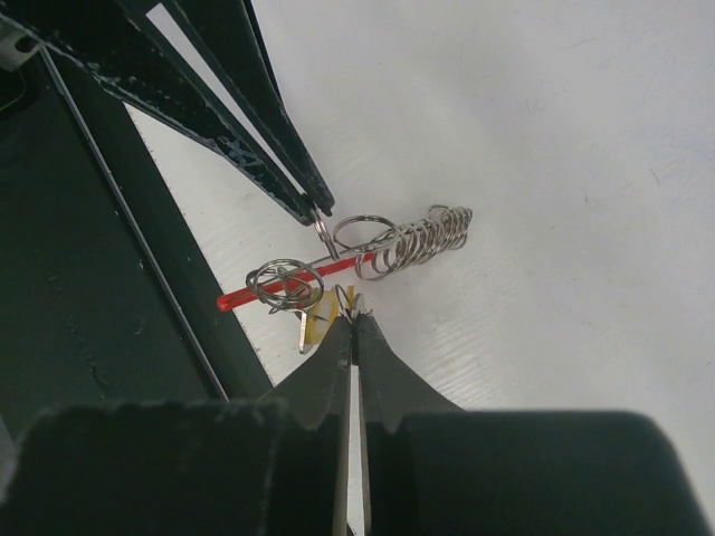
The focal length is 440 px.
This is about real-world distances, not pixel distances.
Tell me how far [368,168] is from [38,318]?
23.8 cm

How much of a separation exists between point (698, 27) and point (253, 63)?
12.08 inches

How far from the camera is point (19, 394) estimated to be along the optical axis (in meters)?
0.28

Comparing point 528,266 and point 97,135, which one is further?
point 97,135

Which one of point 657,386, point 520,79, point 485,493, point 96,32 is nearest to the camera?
point 485,493

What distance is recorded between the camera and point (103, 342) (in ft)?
0.92

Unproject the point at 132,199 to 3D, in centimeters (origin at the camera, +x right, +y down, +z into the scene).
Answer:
(-15.3, -5.0, 29.2)

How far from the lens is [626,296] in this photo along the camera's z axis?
258 millimetres

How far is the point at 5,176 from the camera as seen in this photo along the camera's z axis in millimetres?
293

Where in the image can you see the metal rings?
[422, 238]

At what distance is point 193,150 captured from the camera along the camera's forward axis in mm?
289

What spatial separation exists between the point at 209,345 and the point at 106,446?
0.26 meters

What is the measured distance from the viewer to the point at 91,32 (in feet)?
0.27

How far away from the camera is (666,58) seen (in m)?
0.27

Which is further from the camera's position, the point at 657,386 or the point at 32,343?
the point at 32,343

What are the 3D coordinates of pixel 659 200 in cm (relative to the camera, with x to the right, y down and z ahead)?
(18.2, -4.4, 26.1)

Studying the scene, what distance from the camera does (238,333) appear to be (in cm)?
28.0

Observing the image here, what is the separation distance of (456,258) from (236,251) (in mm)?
140
